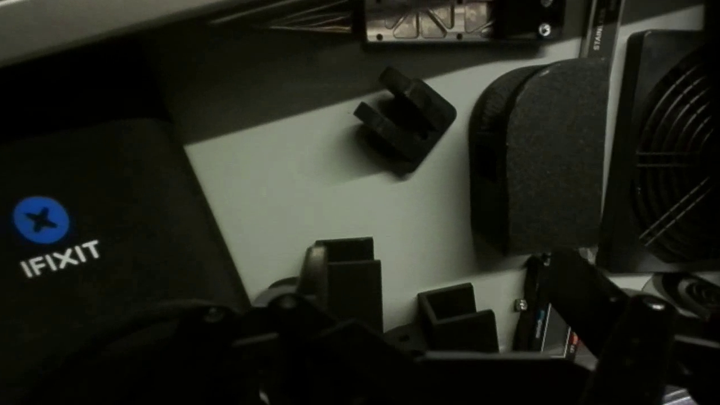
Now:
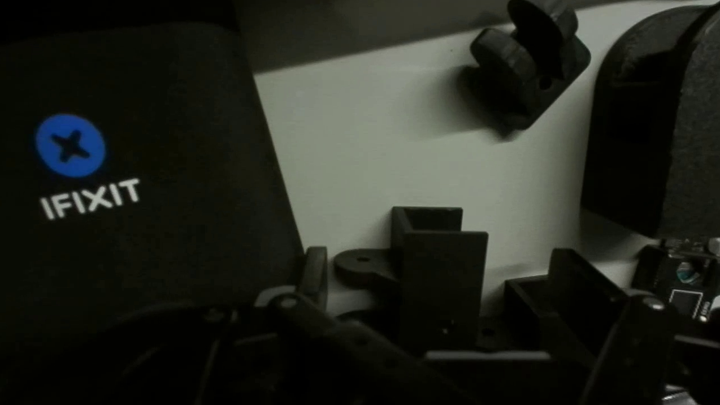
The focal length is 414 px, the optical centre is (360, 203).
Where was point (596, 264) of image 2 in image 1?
[489, 274]
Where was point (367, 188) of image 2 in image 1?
[292, 227]
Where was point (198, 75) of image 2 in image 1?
[137, 157]
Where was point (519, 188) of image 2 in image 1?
[419, 217]
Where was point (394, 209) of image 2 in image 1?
[316, 242]
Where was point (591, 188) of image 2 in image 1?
[475, 214]
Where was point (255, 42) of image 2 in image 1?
[188, 119]
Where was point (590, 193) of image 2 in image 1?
[474, 218]
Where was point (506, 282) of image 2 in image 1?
[418, 295]
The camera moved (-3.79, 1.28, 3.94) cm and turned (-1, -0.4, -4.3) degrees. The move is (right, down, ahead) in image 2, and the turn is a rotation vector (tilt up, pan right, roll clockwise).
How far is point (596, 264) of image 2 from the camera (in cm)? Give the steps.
Same point in image 1: (489, 274)
Lens distortion: small
Corrected for the turn = (489, 274) rotated by (1, 0.4, 4.3) degrees = (486, 276)
Parallax in x = 486 - 596 = -110 px
Pixels from centre = 486 - 360 = 126 px
Depth = (focal length × move right - pixels from centre × move ahead) / parallax = (414 × (-3.79) - 126 × 3.94) / (-110) = (-1569.06 - 496.44) / (-110) = -2065.5 / (-110) = 18.8 cm
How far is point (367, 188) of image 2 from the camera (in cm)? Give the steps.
Same point in image 1: (292, 227)
Lens distortion: small
Corrected for the turn = (292, 227) rotated by (1, 0.4, 4.3) degrees = (294, 215)
Parallax in x = 294 - 367 = -73 px
Pixels from centre = 294 - 360 = -66 px
Depth = (focal length × move right - pixels from centre × move ahead) / parallax = (414 × (-3.79) - (-66) × 3.94) / (-73) = (-1569.06 - (-260.04)) / (-73) = -1309.02 / (-73) = 17.9 cm
